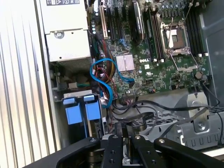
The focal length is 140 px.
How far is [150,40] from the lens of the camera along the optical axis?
367 mm

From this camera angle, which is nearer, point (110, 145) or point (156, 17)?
point (110, 145)

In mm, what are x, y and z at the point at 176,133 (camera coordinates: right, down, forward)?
(116, 86, 247)

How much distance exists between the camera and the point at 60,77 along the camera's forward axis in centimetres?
24.0

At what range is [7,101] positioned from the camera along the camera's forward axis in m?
0.342

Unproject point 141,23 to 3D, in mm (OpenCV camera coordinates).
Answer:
(66, -139, 307)

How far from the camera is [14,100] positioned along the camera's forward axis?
1.130 ft

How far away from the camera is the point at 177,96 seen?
400 mm

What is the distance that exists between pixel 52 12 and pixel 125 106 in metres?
0.256

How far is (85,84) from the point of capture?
29.1cm

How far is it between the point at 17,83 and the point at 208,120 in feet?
1.525

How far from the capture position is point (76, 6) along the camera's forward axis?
214 millimetres

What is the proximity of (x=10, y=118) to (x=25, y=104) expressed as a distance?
4.9 centimetres

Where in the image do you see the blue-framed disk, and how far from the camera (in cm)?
(92, 111), 21.9 cm

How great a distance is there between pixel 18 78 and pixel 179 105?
15.94 inches

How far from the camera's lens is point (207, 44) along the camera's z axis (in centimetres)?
39.7

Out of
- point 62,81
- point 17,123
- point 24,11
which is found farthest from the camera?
point 24,11

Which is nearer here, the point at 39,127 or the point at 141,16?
the point at 141,16
